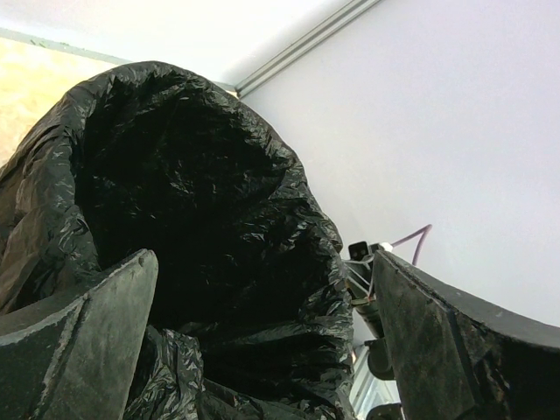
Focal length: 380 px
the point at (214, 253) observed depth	14in
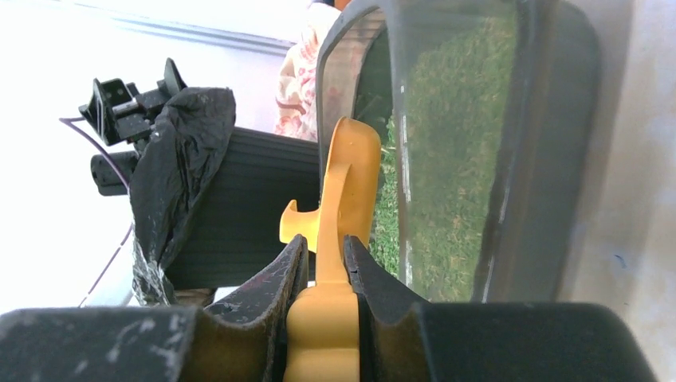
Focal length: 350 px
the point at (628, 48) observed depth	6in
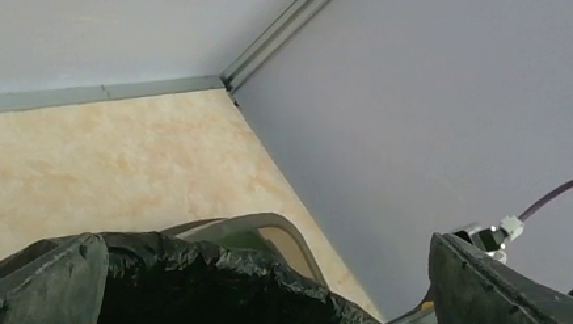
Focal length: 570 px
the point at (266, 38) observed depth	35in
